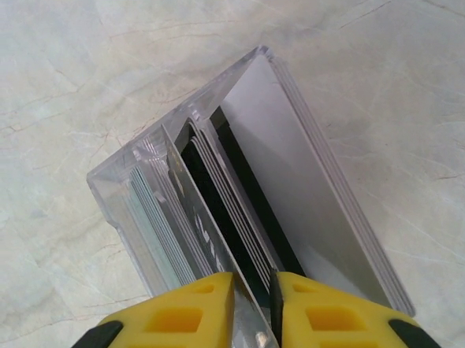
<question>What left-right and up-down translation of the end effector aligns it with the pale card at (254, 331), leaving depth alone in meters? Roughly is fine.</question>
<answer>right by 0.00, then down by 0.02</answer>
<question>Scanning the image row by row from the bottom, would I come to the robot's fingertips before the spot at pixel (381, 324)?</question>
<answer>no</answer>
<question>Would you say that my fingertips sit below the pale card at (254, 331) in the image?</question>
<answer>no</answer>
